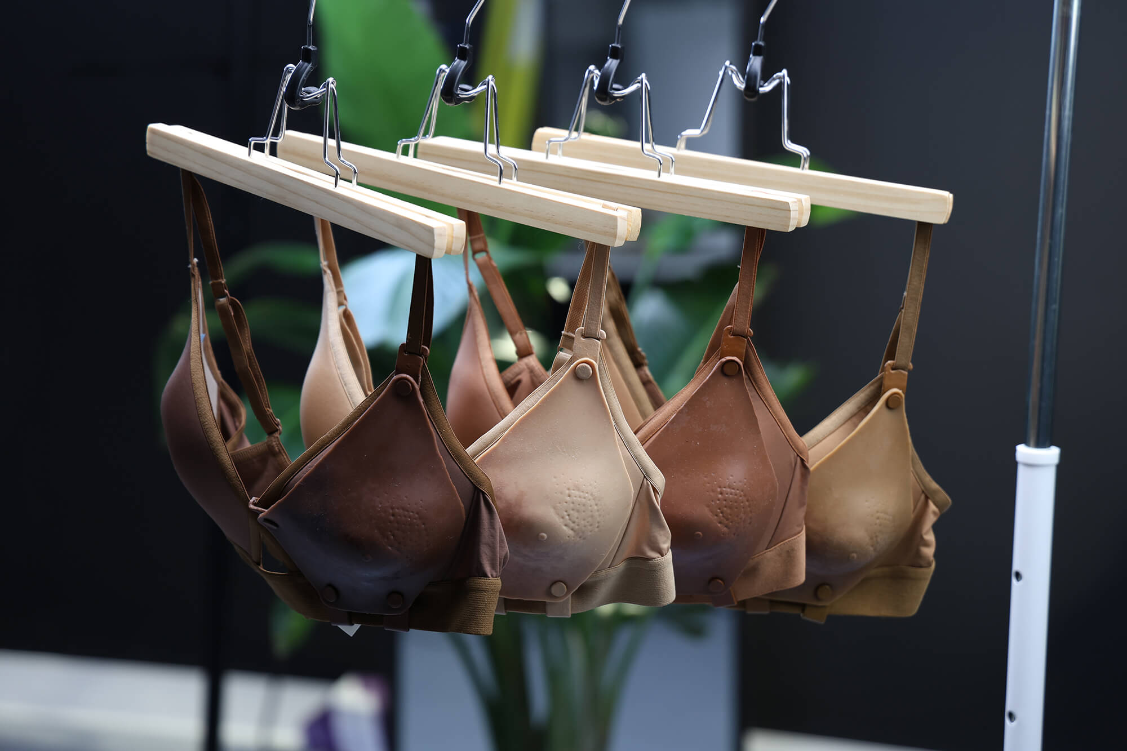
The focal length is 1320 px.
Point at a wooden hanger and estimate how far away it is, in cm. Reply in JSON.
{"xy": [767, 177], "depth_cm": 99.6}
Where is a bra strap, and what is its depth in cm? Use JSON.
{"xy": [225, 302], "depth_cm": 93.1}
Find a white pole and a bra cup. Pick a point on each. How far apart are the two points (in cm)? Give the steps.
White pole: pixel (1030, 599), depth: about 100.7 cm
Bra cup: pixel (558, 486), depth: about 85.6 cm
Difference across the image: about 37.2 cm
Depth difference = 100.7 - 85.6 = 15.1 cm
Distance = sqrt(difference across the image^2 + depth difference^2) = sqrt(37.2^2 + 15.1^2) = 40.1 cm
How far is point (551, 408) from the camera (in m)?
0.85
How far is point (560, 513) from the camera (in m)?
0.86
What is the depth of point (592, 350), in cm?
85.3
